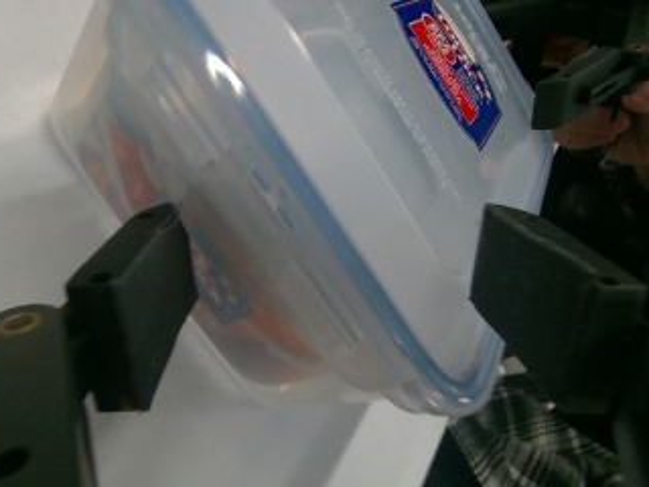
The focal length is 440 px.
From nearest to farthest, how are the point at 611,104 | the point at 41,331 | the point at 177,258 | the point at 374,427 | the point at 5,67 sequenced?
1. the point at 41,331
2. the point at 177,258
3. the point at 5,67
4. the point at 374,427
5. the point at 611,104

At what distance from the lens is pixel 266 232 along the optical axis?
8.6 cm

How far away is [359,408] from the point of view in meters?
0.164

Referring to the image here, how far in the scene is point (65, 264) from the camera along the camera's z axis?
10.9 centimetres

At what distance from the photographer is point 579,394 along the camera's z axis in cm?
7.9

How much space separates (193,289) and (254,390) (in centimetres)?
5.3

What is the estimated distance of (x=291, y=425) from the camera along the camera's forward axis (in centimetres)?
14.1

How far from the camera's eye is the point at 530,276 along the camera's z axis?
0.087 meters

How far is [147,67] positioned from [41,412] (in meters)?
0.060

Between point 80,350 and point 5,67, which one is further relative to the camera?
point 5,67

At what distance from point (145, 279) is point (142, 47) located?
4.2cm

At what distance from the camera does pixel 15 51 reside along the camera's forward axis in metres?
0.119

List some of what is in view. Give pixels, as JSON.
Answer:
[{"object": "box", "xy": [331, 153]}]

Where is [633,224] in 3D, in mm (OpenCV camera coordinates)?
(246, -15, 360)

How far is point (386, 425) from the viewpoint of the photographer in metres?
0.171

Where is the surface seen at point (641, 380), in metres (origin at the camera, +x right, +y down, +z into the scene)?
(0.051, 0.022, 0.072)

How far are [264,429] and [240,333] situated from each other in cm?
3.6
